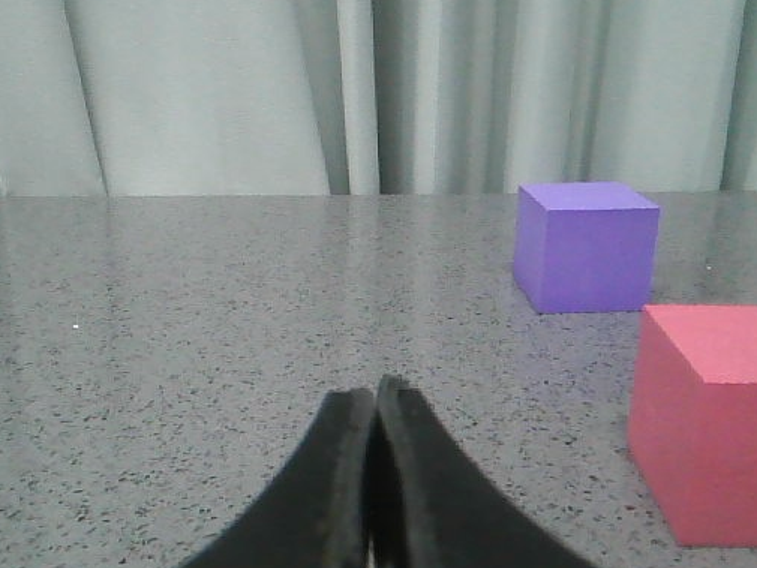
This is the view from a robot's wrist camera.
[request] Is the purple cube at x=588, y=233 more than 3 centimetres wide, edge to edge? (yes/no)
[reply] Yes.
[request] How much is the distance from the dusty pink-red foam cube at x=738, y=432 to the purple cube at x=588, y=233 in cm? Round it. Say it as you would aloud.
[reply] Eighteen centimetres.
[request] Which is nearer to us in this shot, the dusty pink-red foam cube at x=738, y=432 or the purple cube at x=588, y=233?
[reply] The dusty pink-red foam cube.
